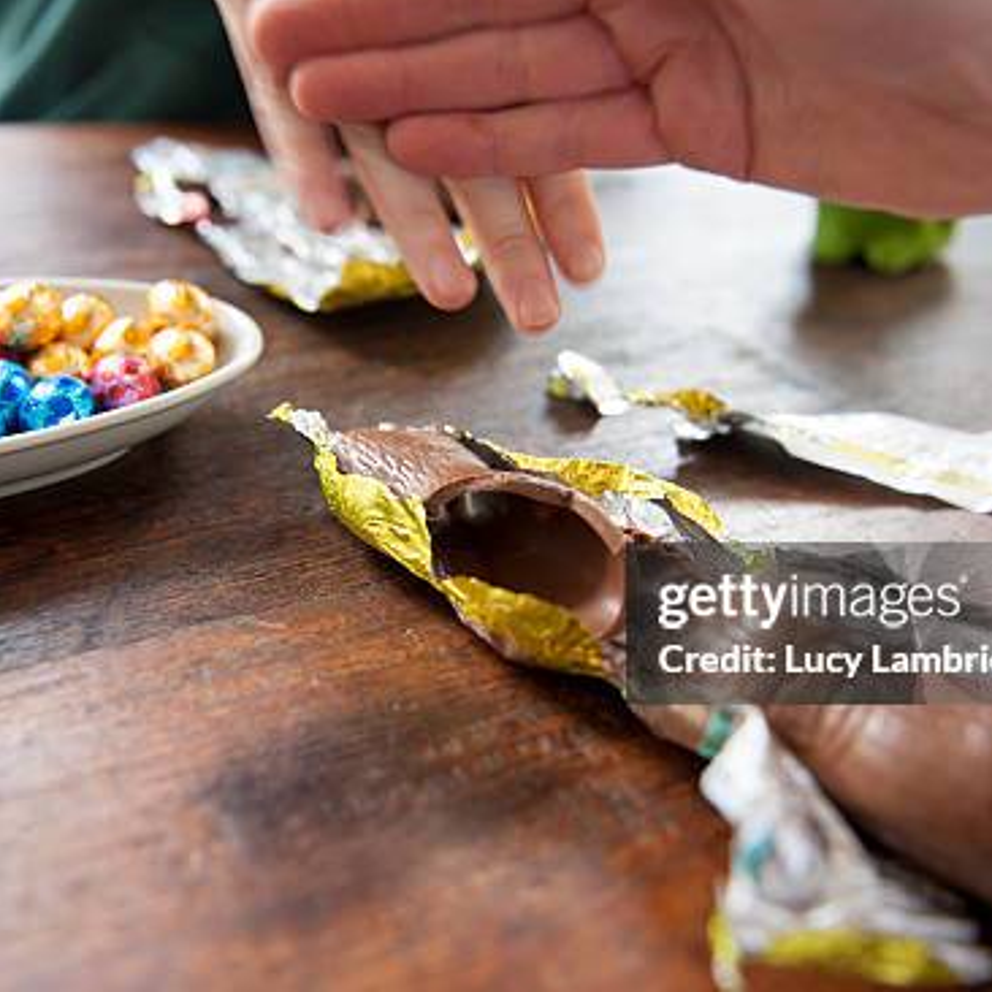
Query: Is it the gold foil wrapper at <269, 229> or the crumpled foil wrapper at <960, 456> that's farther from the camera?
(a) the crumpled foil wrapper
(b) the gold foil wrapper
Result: b
